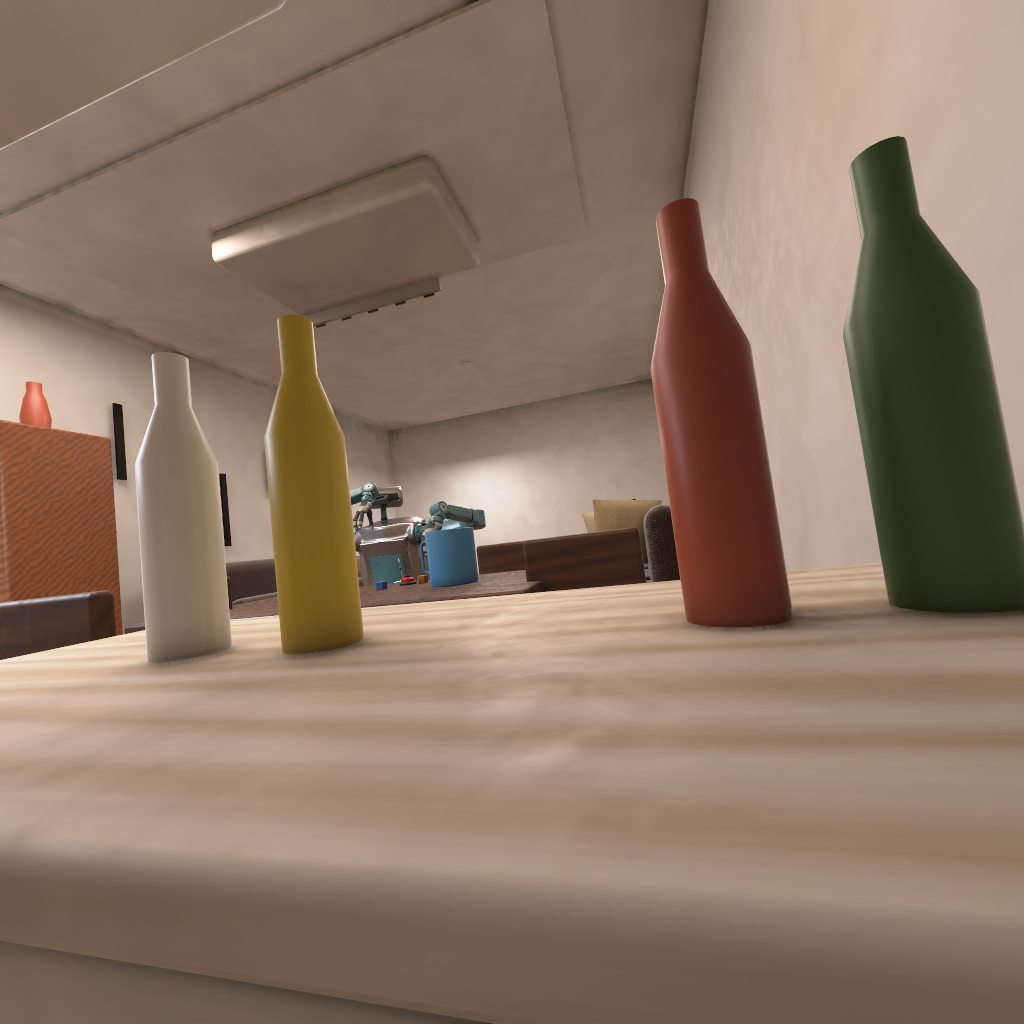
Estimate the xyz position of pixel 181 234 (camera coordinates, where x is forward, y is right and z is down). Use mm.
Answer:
(2732, -1961, -1647)

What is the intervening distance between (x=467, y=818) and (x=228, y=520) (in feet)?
16.57

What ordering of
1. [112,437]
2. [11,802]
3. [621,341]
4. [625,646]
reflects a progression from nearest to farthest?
1. [11,802]
2. [625,646]
3. [112,437]
4. [621,341]

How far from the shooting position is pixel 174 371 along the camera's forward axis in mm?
539

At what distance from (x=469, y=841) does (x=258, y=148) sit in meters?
3.06

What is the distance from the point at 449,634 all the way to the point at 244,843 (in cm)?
31.5

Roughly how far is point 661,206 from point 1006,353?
297.7cm

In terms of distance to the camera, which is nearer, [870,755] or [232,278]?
[870,755]

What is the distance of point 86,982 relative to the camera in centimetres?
16.4

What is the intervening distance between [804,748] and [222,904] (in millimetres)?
189

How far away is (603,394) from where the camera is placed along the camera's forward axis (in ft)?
22.12

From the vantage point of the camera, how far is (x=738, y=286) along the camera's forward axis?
200.0 centimetres

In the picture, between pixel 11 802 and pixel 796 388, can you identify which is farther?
pixel 796 388

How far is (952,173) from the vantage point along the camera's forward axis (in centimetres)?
72.9

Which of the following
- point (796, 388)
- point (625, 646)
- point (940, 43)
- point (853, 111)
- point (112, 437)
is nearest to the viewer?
point (625, 646)

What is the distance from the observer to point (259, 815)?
16.0 cm

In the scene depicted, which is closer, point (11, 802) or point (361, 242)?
point (11, 802)

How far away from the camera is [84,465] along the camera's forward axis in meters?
2.82

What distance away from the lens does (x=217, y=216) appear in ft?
8.62

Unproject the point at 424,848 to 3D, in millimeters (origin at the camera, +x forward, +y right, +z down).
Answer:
(131, -25, 96)

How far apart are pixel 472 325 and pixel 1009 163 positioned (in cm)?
409.4

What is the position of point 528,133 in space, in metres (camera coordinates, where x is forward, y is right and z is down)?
(2.332, 0.084, -1.917)

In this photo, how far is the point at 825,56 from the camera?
3.453 feet
